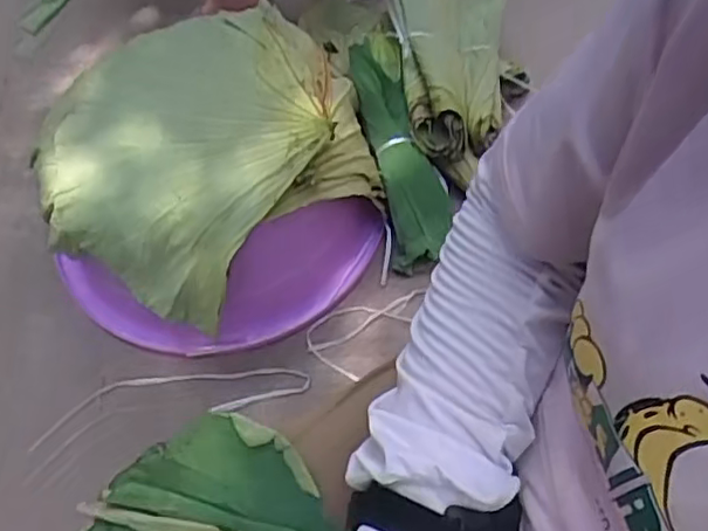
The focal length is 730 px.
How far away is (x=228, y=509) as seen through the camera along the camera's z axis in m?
0.440

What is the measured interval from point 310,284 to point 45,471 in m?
0.392

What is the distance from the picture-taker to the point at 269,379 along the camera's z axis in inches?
37.00

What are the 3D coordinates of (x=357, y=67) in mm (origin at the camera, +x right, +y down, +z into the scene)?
(5, -269, 996)

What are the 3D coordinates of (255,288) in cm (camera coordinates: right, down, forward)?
(-11.9, 2.8, 89.3)

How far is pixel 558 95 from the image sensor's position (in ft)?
1.128

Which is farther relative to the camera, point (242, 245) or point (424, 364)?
point (242, 245)

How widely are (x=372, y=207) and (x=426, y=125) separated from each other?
5.29 inches

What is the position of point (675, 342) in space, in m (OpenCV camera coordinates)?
(0.109, 0.026, 0.245)

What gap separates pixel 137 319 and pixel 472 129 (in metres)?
0.507

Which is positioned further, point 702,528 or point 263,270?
point 263,270

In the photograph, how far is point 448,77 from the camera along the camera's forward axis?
3.252 feet

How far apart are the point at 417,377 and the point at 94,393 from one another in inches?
26.62

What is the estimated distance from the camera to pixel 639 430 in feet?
0.864

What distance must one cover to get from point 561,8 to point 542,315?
90.4cm

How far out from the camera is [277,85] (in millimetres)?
854

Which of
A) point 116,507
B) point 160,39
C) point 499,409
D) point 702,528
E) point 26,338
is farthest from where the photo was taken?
point 26,338

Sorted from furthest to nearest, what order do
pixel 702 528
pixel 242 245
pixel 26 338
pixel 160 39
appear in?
pixel 26 338, pixel 160 39, pixel 242 245, pixel 702 528

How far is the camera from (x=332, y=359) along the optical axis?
0.940 m

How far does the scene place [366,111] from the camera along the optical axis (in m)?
1.001

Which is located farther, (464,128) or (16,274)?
(16,274)

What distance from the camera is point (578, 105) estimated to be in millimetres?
323

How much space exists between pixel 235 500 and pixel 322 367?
0.495 metres
